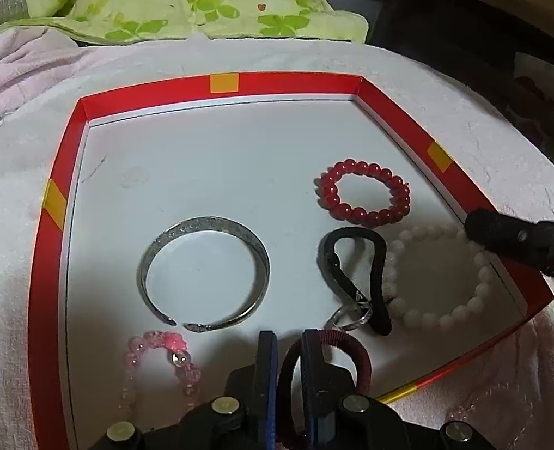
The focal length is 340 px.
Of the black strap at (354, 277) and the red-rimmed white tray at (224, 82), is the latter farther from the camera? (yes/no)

Yes

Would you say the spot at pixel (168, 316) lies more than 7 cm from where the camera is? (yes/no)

Yes

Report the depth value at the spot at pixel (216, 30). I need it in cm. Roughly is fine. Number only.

49

